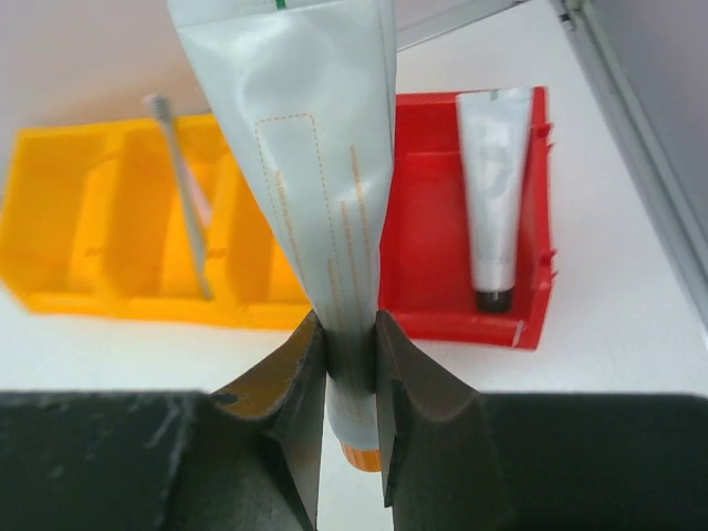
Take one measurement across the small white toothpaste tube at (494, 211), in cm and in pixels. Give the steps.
True size ~ 15.8 cm
Opposite edges: (494, 91), (494, 312)
Size in pixels = 312 - 91 = 221 px
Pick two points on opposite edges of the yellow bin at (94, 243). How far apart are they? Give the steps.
True size ~ 16.4 cm
Opposite edges: (151, 319), (163, 137)
Size in pixels = sqrt((163 - 151)**2 + (319 - 137)**2) = 182 px
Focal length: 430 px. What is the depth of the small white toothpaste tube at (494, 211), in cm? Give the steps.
Depth = focal length * true size / size in pixels = 430 * 15.8 / 221 = 30.7 cm
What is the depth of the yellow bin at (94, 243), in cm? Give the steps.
Depth = focal length * true size / size in pixels = 430 * 16.4 / 182 = 38.7 cm
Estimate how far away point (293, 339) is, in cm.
11.3
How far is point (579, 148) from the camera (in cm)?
36.0
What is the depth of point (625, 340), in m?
0.320
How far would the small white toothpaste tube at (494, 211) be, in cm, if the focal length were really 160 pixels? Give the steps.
Depth = focal length * true size / size in pixels = 160 * 15.8 / 221 = 11.4 cm
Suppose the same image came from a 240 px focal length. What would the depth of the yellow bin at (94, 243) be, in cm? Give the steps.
Depth = focal length * true size / size in pixels = 240 * 16.4 / 182 = 21.6 cm
